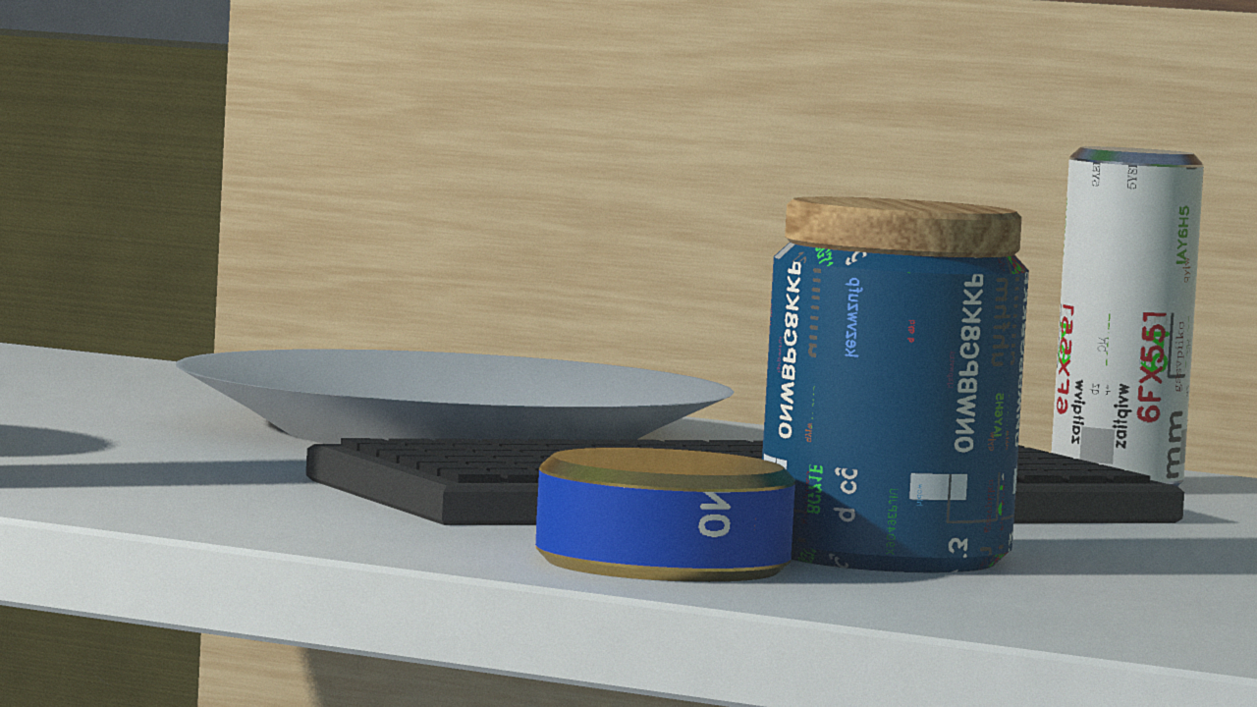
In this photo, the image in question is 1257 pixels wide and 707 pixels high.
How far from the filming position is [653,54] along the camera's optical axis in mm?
2387

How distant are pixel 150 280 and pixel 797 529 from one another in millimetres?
2534

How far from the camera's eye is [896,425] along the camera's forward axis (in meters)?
1.645

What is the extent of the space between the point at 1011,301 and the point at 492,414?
0.308 meters

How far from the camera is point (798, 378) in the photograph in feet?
5.445

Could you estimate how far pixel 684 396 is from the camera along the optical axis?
2.042 metres

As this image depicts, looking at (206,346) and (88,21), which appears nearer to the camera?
(206,346)

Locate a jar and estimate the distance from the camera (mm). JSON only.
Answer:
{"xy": [898, 381], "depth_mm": 1644}

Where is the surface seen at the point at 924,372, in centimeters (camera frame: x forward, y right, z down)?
(164.4, 9.9, 0.6)

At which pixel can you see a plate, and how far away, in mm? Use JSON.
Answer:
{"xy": [450, 386], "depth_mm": 2098}

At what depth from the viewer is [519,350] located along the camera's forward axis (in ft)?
7.979

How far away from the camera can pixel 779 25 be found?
2352 mm

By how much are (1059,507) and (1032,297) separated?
0.482 meters

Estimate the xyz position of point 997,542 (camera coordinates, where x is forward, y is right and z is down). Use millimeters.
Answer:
(1668, 125, 64)

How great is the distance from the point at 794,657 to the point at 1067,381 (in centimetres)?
44.5

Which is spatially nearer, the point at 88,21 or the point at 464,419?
the point at 464,419

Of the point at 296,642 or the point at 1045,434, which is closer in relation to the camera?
the point at 296,642

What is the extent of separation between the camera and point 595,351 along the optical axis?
2411 millimetres

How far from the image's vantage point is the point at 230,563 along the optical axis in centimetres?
162.7
